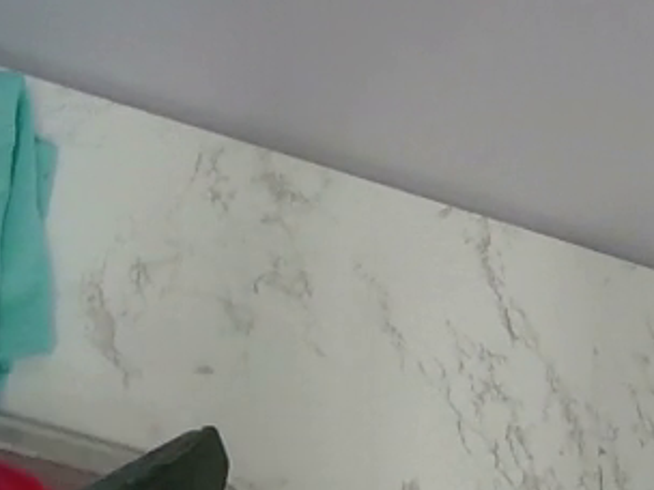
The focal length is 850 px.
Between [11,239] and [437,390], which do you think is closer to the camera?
[11,239]

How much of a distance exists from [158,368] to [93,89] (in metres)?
0.197

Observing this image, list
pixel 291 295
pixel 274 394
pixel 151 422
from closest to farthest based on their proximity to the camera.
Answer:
pixel 151 422, pixel 274 394, pixel 291 295

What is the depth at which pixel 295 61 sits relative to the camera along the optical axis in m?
0.555

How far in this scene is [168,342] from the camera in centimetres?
53.1

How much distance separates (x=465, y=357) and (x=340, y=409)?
0.106 m

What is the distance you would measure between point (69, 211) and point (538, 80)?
0.301 metres

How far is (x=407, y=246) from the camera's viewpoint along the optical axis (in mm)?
624

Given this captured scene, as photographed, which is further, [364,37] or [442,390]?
[442,390]

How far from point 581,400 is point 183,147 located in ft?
1.109

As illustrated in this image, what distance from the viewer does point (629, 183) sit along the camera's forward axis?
0.615 meters

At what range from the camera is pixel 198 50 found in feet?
1.829

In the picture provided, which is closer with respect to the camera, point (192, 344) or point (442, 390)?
point (192, 344)

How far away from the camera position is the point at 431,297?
610 millimetres

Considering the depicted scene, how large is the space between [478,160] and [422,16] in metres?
0.140

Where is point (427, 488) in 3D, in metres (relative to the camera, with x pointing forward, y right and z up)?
(0.540, 0.065, -0.160)

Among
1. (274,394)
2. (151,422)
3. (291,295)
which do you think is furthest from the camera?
(291,295)

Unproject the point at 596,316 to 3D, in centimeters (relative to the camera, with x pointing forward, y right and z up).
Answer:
(65.4, 21.6, -5.7)

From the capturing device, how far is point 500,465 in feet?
1.855

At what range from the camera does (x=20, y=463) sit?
0.399 m

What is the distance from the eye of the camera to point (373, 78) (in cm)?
55.9

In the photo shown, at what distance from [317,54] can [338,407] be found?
22.3 cm

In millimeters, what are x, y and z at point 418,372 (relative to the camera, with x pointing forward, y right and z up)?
(578, 63, -88)
